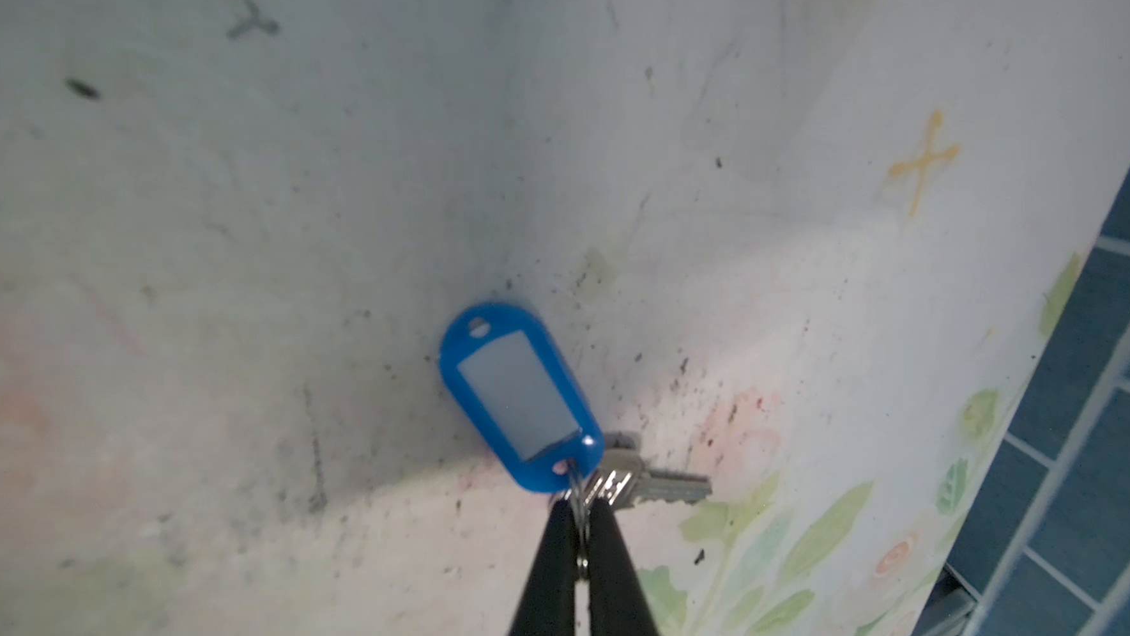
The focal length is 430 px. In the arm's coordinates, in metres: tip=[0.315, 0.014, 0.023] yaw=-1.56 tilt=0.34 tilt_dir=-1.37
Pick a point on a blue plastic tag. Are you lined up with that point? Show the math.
Blue plastic tag: pixel (520, 399)
Going straight down, the gripper lands at: (561, 495)
Error right in the picture ≈ -0.008 m
Error up in the picture ≈ 0.026 m
Picture right, in the arm's axes = (cos(yaw), sin(yaw)) = (cos(-1.56), sin(-1.56)) = (0.011, -1.000)
Picture up, in the arm's axes = (-sin(yaw), cos(yaw)) = (1.000, 0.011)
Move = error right · picture right + error up · picture up = -0.008 · (0.011, -1.000) + 0.026 · (1.000, 0.011) = (0.026, 0.008) m
Target = tip + move = (0.315, 0.014) + (0.026, 0.008) = (0.341, 0.022) m
Distance to move = √(0.026² + 0.008²) = 0.027 m
Lined up (within 0.02 m)? 0.027 ≥ 0.02, so no
